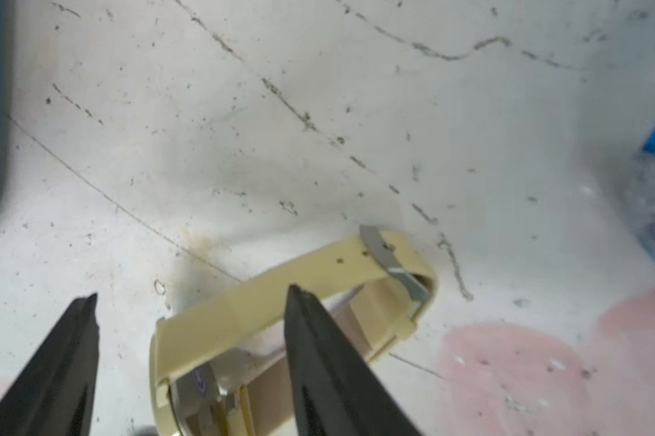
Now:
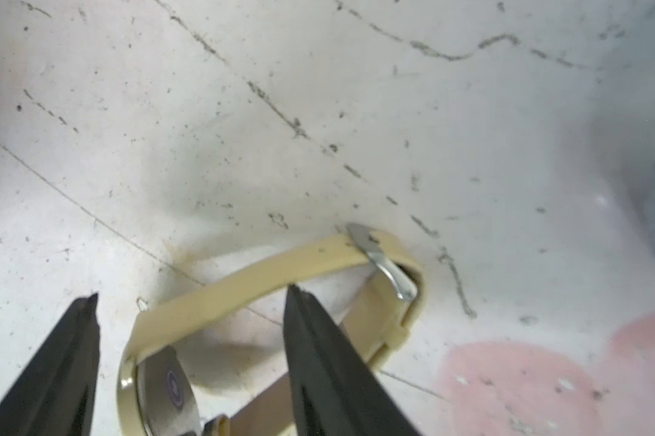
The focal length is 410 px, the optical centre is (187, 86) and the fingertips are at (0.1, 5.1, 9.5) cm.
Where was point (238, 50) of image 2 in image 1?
[253, 49]
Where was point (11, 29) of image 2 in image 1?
[43, 28]
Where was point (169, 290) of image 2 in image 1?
[185, 274]
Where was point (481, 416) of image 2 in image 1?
[479, 394]
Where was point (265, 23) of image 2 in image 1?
[279, 25]
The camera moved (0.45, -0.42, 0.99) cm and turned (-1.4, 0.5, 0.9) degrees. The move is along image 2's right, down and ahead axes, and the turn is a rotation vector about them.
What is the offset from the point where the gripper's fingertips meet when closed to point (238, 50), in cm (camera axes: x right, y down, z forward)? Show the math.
Same point in image 1: (253, 49)
Lens distortion: small
With the camera's turn undone = (253, 49) rotated by (1.4, -0.5, -0.9) degrees = (249, 38)
Shift in y = 38 - 50 = -12 px
Pixels from centre = 38 - 86 = -48 px
Depth = (focal length × move down - pixels from centre × move ahead) / shift = (410 × (-0.42) - (-48) × 0.99) / (-12) = (-172.2 - (-47.52)) / (-12) = -124.68 / (-12) = 10.4 cm
Right of the camera = (x - centre x) × depth / focal length = (238 - 187) × 10.4 / 410 = 1.3 cm
Down from the camera = (y - centre y) × depth / focal length = (50 - 86) × 10.4 / 410 = -0.9 cm
From the fingertips = (right, down, depth) - fingertips = (1.3, -0.9, 10.4) - (0.1, 5.1, 9.5) = (1.2, -6.0, 0.9) cm
Between the fingers? no
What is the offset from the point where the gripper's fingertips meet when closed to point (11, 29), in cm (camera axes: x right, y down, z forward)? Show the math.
Same point in image 1: (43, 28)
Lens distortion: small
With the camera's turn undone = (43, 28) rotated by (1.4, -0.5, -0.9) degrees = (37, 20)
Shift in x = 37 - 11 = 26 px
Pixels from centre = 37 - 187 = -150 px
Depth = (focal length × move right - pixels from centre × move ahead) / shift = (410 × 0.45 - (-150) × 0.99) / 26 = (184.5 - (-148.5)) / 26 = 333 / 26 = 12.8 cm
Right of the camera = (x - centre x) × depth / focal length = (11 - 187) × 12.8 / 410 = -5.5 cm
Down from the camera = (y - centre y) × depth / focal length = (29 - 86) × 12.8 / 410 = -1.8 cm
From the fingertips = (right, down, depth) - fingertips = (-5.5, -1.8, 12.8) - (0.1, 5.1, 9.5) = (-5.6, -6.9, 3.3) cm
Between the fingers? no
